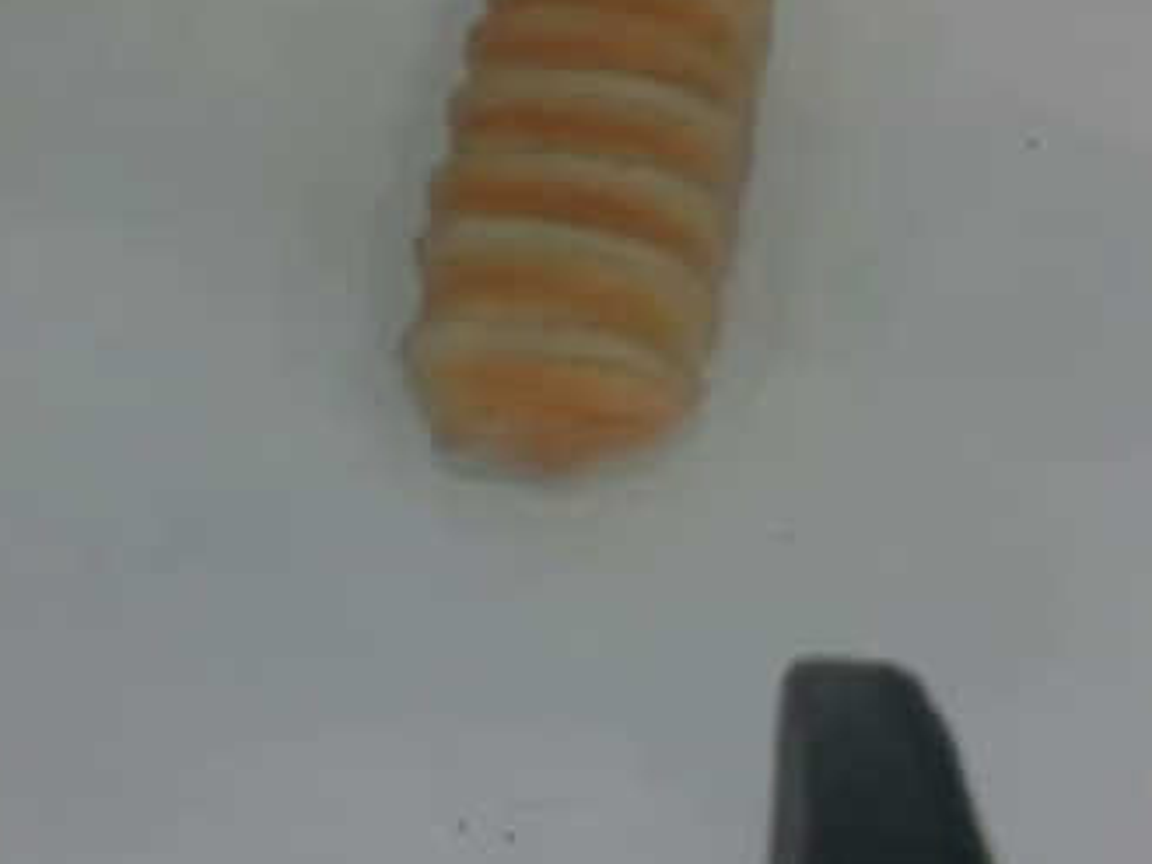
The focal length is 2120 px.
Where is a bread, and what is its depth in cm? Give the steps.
Location: (576, 250)
Opposite edges: (449, 122), (741, 178)
Apparent size = √((741 − 449)² + (178 − 122)²) = 297 px
Physical size ≈ 6.2 cm
Distance = focal length × physical size ÷ apparent size = 2120 × 6.2 ÷ 297 = 44.3 cm
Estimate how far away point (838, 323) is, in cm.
45.9
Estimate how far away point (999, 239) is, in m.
0.466
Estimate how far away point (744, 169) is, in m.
0.449
